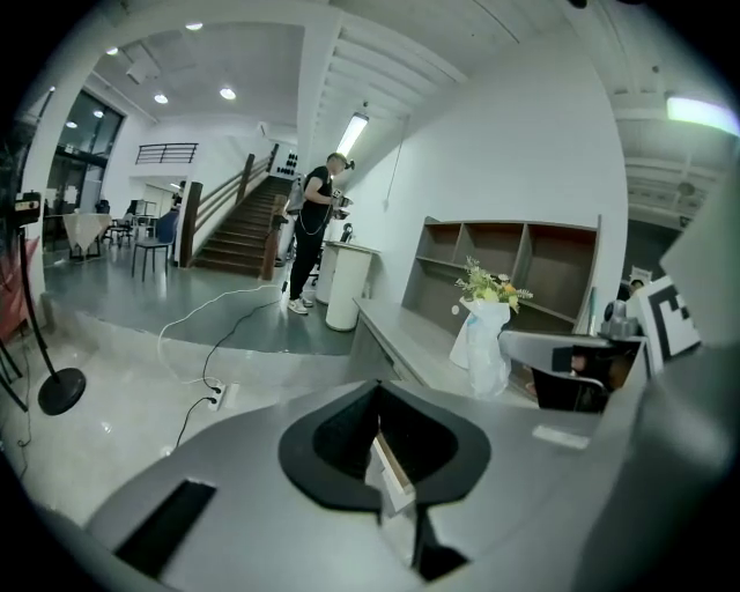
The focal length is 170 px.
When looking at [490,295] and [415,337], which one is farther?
[415,337]

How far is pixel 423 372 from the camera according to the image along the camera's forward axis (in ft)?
1.518

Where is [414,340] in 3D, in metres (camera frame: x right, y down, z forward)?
(0.166, 0.177, 0.667)

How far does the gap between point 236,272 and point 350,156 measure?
9.557 ft

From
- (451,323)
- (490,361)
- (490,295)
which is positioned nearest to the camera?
(490,361)

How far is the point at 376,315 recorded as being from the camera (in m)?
0.853

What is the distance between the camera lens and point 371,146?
236.3cm

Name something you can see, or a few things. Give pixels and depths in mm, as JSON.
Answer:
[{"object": "paper", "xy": [486, 361], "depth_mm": 164}, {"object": "person", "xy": [310, 224], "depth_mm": 1444}]

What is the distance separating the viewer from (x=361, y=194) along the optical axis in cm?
273.8

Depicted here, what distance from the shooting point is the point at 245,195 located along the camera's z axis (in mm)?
3191

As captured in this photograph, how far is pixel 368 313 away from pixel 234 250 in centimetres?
296.1

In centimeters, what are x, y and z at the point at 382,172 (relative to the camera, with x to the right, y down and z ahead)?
(13.0, -166.1, 207.4)

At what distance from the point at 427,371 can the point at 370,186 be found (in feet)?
8.758

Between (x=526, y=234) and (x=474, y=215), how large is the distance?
0.426 meters

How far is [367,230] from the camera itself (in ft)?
7.382

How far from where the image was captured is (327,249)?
1.966 m

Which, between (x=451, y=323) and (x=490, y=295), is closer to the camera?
(x=490, y=295)

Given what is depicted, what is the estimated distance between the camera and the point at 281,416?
2.45 inches
